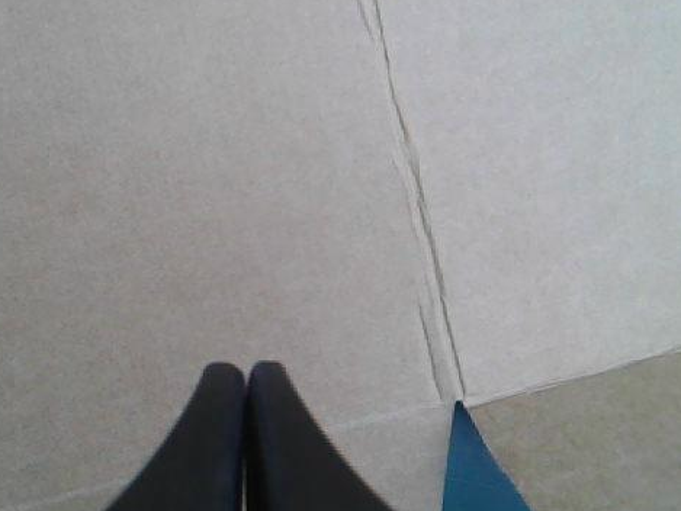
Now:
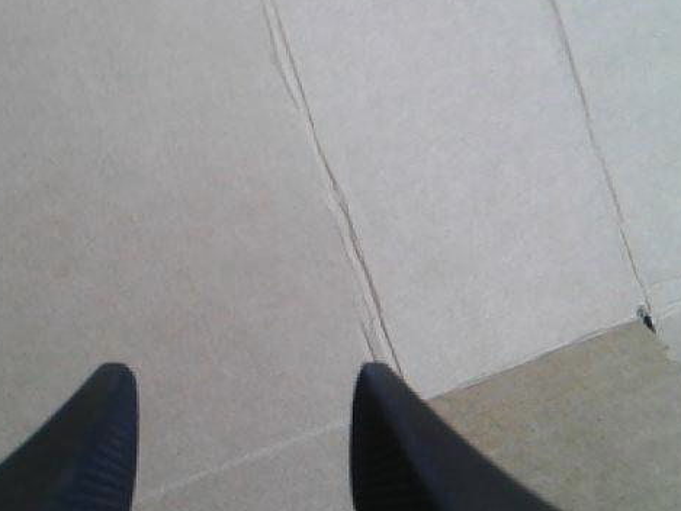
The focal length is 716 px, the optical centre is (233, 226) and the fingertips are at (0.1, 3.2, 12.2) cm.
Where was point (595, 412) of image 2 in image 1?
out of view
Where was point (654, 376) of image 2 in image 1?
out of view
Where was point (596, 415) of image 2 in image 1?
out of view
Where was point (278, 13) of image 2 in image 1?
out of view
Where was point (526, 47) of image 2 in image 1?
out of view
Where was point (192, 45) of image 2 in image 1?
out of view
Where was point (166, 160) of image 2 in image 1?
[206, 89]
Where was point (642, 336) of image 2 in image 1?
out of view
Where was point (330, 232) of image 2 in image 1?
[394, 195]
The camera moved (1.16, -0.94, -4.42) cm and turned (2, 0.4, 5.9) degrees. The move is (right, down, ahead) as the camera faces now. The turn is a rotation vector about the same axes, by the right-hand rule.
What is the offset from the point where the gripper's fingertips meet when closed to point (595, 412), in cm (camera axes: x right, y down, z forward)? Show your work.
Match in image 1: out of view, so can't triangulate
Depth by eye ≈ 25.0 cm
Right of the camera ≈ 12.5 cm
Down from the camera ≈ 6.4 cm
Offset = (right, down, depth) - fingertips = (12.5, 6.4, 25.0) - (0.1, 3.2, 12.2) = (12.4, 3.2, 12.8) cm
Between the fingers? no
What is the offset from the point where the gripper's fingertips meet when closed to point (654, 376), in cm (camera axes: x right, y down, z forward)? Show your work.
Match in image 1: out of view, so can't triangulate
Depth by eye ≈ 25.5 cm
Right of the camera ≈ 14.8 cm
Down from the camera ≈ 5.3 cm
Offset = (right, down, depth) - fingertips = (14.8, 5.3, 25.5) - (0.1, 3.2, 12.2) = (14.7, 2.1, 13.3) cm
Between the fingers? no
